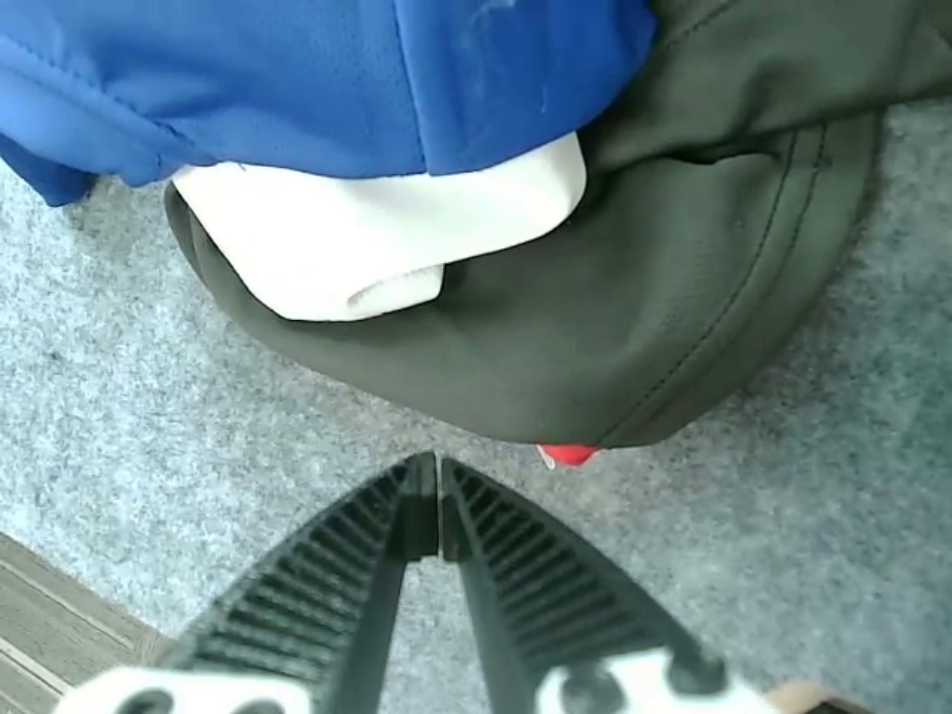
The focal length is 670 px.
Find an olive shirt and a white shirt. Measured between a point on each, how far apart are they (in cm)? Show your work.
Olive shirt: pixel (699, 284), depth ≈ 14.7 cm
White shirt: pixel (374, 240), depth ≈ 15.0 cm
Offset in the image plane ≈ 7.2 cm
Depth offset = 15.0 − 14.7 = 0.3 cm
Straight-line distance = √(offset in the image plane² + depth offset²) = √(7.2² + 0.3²) = 7.2 cm
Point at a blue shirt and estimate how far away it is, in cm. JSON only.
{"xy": [344, 76], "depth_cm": 11.6}
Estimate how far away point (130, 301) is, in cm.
24.6
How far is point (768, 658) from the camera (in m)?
0.178
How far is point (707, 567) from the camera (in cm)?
18.4
